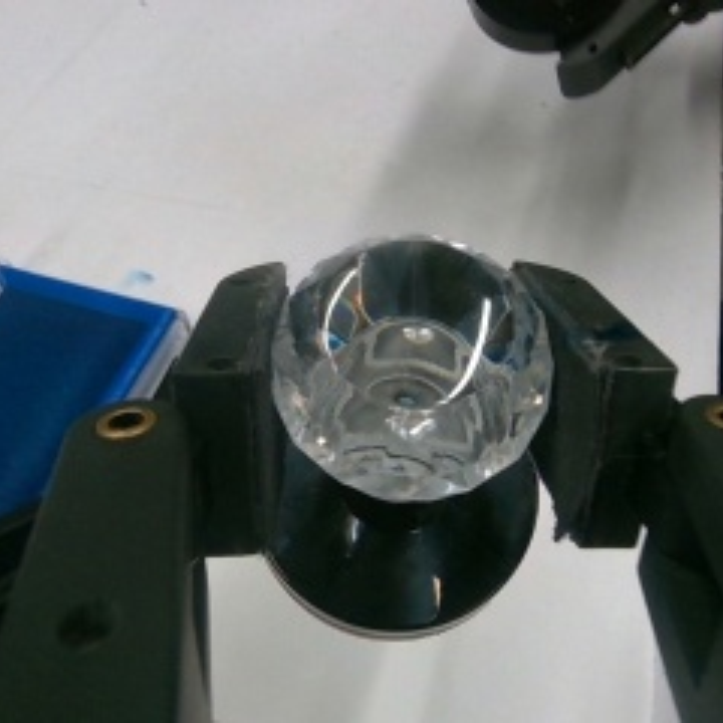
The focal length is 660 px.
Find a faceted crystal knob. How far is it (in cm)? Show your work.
Position in the image: (384, 426)
Opposite edges: (404, 240), (420, 501)
Apparent size = √((420 - 404)² + (501 - 240)²) = 261 px
True size ≈ 4.0 cm
Depth = focal length · true size / apparent size = 660 · 4.0 / 261 = 10.1 cm
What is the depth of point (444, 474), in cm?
9.2
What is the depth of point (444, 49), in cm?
35.3
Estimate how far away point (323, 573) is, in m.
0.10
